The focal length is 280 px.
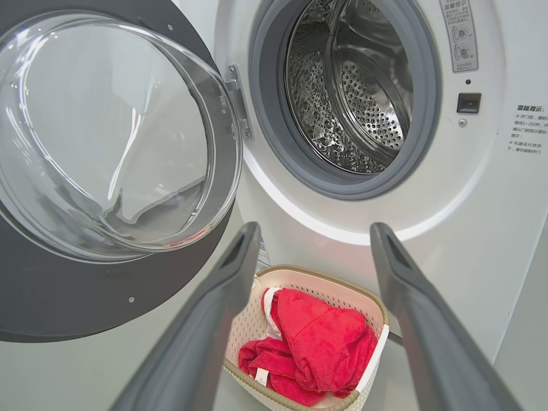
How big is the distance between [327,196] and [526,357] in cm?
47.5

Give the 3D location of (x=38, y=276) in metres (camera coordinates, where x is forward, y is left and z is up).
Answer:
(0.287, 0.231, -0.070)

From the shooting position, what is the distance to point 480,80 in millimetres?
269

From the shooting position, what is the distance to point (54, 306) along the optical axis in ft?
0.980

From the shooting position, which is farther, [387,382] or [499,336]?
[387,382]

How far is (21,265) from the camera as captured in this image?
0.275m

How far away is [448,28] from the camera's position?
10.80 inches

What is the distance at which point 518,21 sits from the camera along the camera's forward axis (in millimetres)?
221

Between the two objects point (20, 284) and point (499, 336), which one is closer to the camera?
point (20, 284)

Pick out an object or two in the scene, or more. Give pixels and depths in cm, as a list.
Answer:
- drum (355, 97): 70.2 cm

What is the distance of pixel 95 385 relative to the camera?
0.587 meters

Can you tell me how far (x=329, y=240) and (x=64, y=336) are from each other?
0.399 metres

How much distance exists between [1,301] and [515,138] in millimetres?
507

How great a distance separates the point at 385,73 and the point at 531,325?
0.641 metres

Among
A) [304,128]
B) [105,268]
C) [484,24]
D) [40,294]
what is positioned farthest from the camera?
[304,128]

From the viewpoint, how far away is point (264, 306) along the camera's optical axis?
586mm

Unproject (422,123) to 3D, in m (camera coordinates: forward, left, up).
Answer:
(0.327, -0.179, 0.099)

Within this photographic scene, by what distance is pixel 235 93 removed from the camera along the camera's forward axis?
542 millimetres
